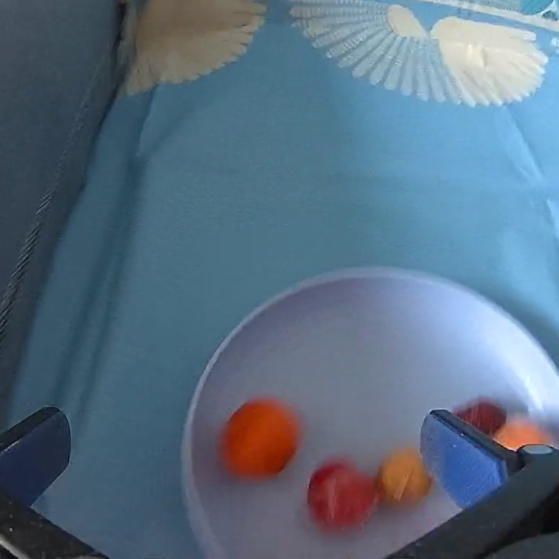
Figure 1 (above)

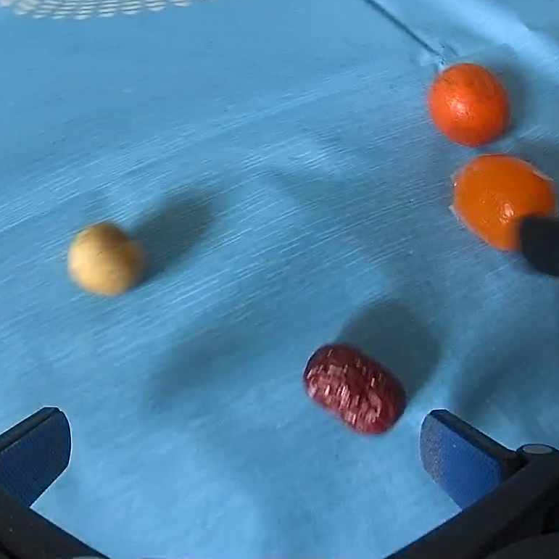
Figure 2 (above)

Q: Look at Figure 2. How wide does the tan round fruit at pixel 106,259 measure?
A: 2.6cm
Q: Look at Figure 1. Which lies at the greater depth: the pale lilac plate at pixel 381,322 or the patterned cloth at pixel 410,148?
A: the patterned cloth
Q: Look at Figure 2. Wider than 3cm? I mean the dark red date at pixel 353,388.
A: no
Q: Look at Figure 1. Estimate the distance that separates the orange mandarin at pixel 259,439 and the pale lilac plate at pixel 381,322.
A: 9.6cm
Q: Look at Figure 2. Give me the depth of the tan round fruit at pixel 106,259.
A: 17.4cm
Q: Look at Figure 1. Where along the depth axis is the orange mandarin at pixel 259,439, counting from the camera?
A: 22.9cm
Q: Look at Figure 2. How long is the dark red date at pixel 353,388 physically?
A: 3.2cm
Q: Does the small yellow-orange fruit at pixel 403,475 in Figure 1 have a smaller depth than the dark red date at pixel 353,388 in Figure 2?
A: no
